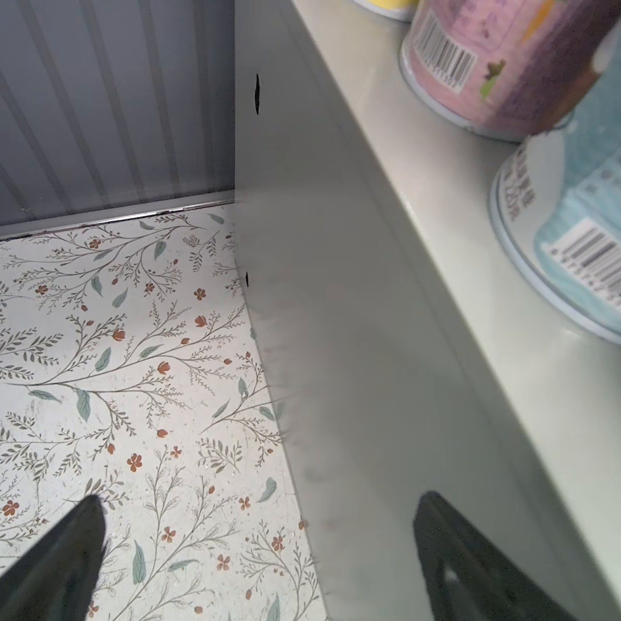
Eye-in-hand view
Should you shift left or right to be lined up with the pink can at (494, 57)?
It's right for the pink can at (494, 57).
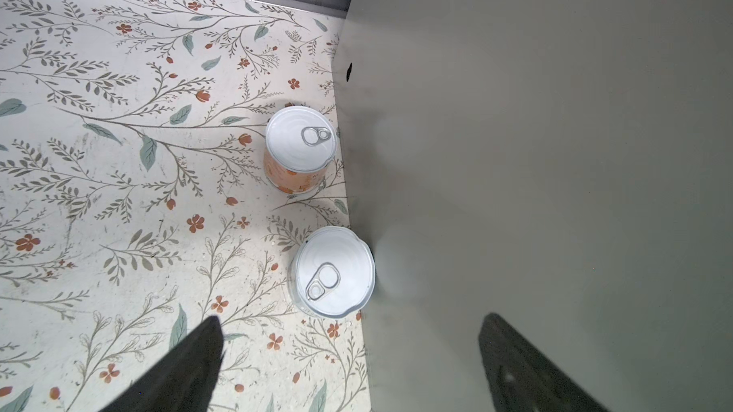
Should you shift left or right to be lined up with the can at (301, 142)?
It's left for the can at (301, 142).
